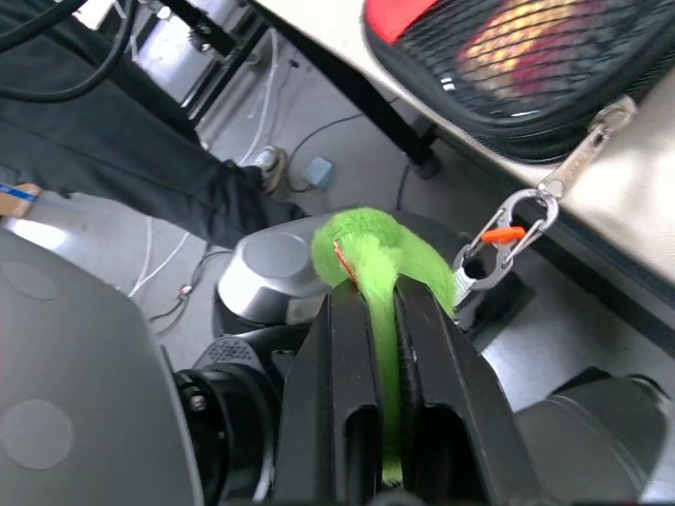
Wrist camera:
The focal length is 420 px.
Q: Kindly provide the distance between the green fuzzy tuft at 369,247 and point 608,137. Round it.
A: 10 centimetres.
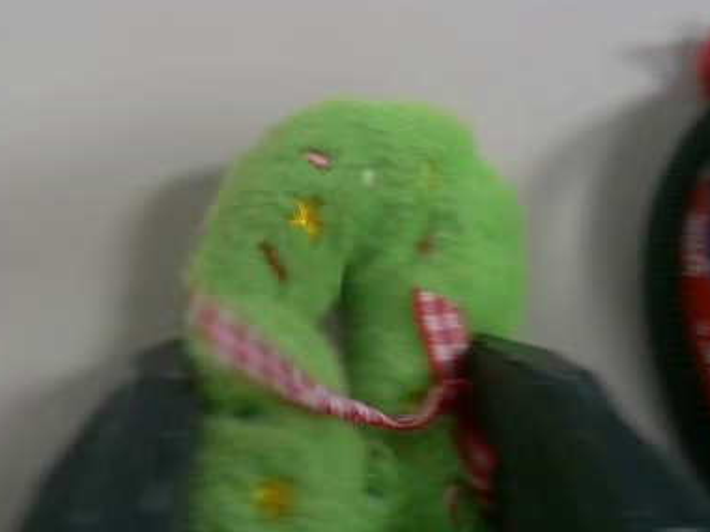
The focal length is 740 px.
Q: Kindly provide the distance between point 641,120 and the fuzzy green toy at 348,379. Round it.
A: 9 centimetres.
